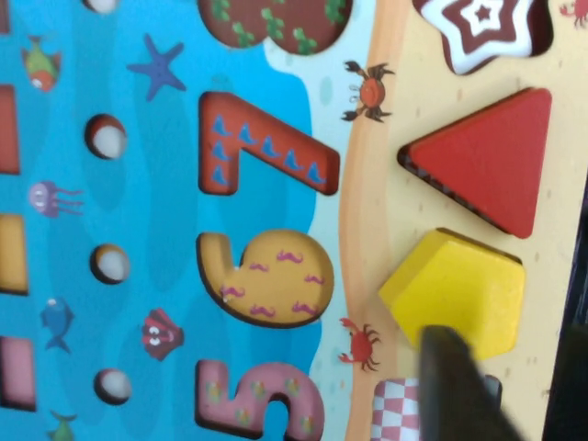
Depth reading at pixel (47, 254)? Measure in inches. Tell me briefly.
Depth: 6.3 inches.
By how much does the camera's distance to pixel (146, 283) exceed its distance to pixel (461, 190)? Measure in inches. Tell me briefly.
Around 0.9 inches, I think.
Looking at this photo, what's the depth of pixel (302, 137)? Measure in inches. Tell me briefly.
I'd say 5.7 inches.
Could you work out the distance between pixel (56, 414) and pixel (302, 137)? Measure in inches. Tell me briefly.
I get 4.4 inches.
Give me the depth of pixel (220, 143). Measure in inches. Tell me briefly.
Approximately 5.8 inches.
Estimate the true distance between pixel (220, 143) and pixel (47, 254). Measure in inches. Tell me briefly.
Somewhere around 2.4 inches.
